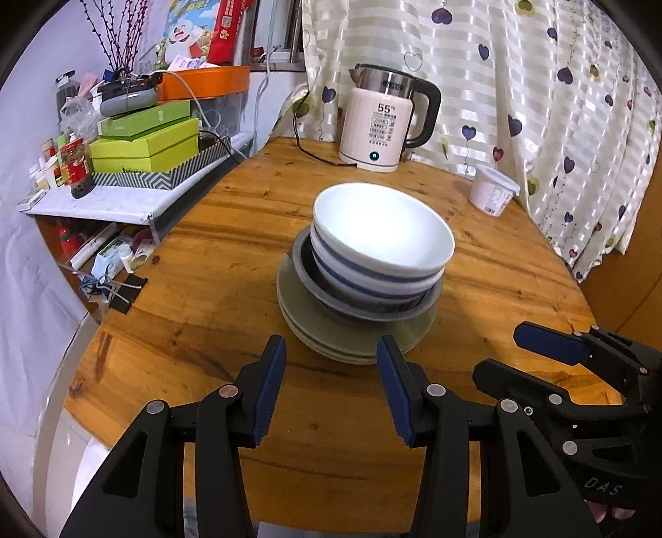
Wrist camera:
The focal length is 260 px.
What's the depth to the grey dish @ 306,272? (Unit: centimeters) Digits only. 18.5
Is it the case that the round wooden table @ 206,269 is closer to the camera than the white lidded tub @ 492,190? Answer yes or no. yes
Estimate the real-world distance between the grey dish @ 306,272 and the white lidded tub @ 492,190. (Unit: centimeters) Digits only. 47.9
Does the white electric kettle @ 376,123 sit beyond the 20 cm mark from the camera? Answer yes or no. yes
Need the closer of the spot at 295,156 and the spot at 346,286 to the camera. spot at 346,286
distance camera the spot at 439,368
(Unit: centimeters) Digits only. 21.4
